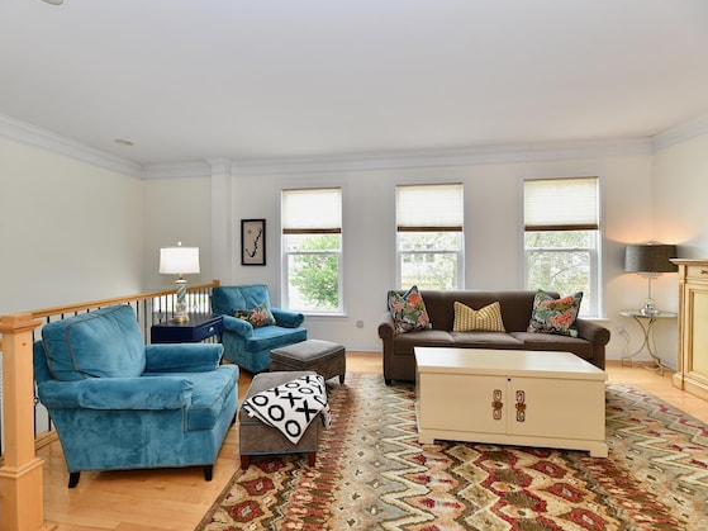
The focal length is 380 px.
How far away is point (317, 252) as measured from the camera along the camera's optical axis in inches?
199

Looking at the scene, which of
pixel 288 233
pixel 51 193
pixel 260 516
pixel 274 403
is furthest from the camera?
pixel 288 233

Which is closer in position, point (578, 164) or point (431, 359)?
point (431, 359)

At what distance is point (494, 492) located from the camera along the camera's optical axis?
2037 millimetres

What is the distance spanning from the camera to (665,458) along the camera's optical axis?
7.84 feet

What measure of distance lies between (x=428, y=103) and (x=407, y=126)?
579 millimetres

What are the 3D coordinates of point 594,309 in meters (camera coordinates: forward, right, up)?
(4.57, 2.85, -0.53)

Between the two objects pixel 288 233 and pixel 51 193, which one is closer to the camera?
pixel 51 193

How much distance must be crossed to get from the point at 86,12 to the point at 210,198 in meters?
3.21

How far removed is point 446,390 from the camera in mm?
2530

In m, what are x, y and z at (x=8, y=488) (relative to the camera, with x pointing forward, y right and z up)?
(1.59, -1.49, -0.96)

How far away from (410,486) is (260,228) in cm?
382

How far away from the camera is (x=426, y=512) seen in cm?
187

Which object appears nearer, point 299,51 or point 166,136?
point 299,51

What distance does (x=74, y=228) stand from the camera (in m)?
4.17

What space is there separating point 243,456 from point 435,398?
1260 millimetres

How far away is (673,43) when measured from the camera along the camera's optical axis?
2.39m

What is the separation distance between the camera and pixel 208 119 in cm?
356

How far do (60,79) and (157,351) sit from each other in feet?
7.01

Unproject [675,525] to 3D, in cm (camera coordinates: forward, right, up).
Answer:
(180, 149, -121)

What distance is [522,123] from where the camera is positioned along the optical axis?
3.80 metres

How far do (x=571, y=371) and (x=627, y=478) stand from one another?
603 mm

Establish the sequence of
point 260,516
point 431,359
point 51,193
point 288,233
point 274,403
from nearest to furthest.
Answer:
point 260,516 → point 274,403 → point 431,359 → point 51,193 → point 288,233
